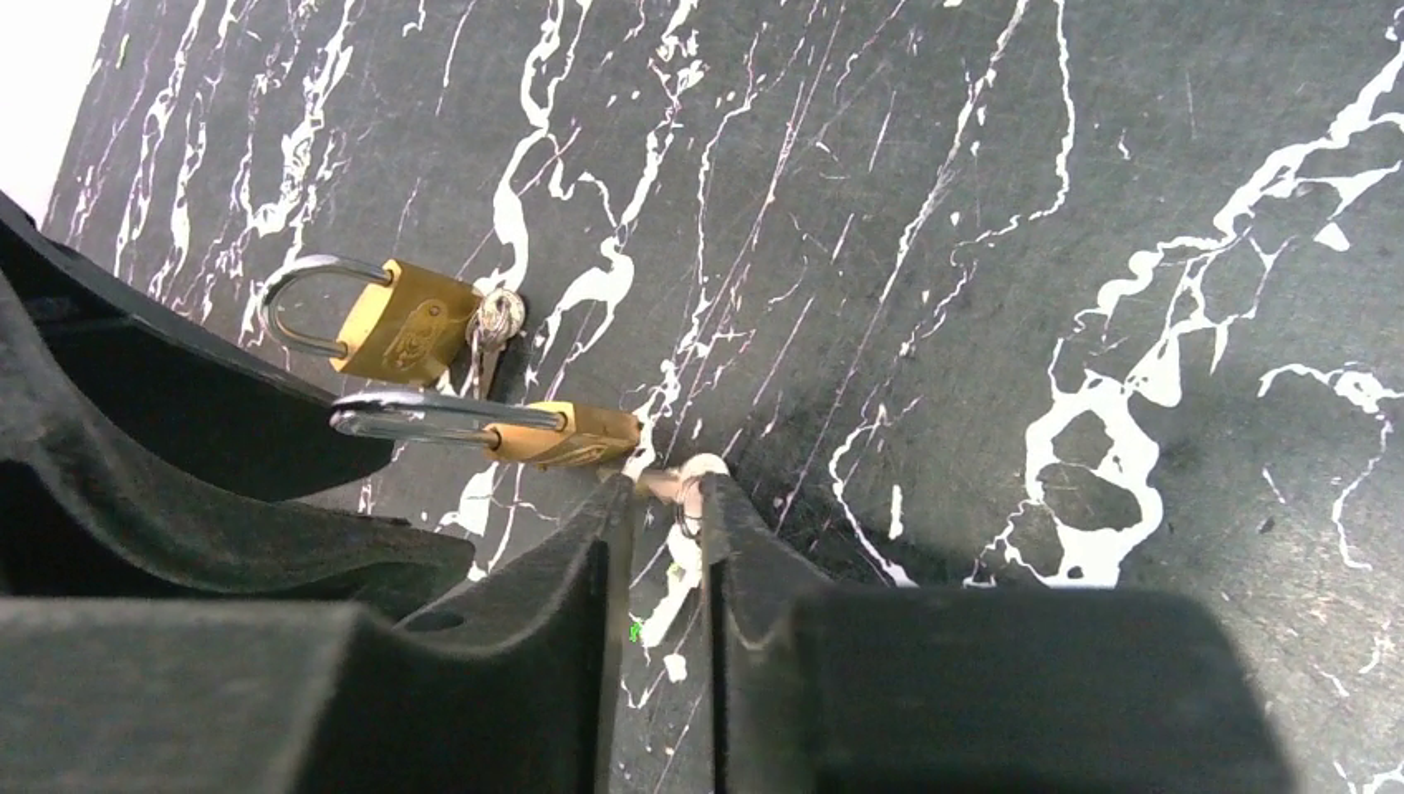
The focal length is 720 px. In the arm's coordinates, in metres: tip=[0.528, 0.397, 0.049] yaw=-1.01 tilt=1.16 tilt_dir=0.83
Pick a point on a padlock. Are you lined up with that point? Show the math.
Padlock: at (401, 338)
Where the gripper would land if lowered straight down: (722, 496)
Offset right in the picture ~ -0.091 m
Offset up in the picture ~ 0.049 m
Picture right, in the arm's axes = (cos(yaw), sin(yaw)) = (cos(-1.01), sin(-1.01)) = (0.532, -0.847)
Picture up, in the arm's axes = (-sin(yaw), cos(yaw)) = (0.847, 0.532)
Move = offset right * picture right + offset up * picture up = -0.091 * (0.532, -0.847) + 0.049 * (0.847, 0.532) = (-0.007, 0.103) m
New position = tip + move = (0.528, 0.397) + (-0.007, 0.103) = (0.521, 0.500) m
Distance to move = sqrt((-0.007)**2 + 0.103**2) = 0.103 m
Lined up (within 0.02 m)? 0.103 >= 0.02, so no
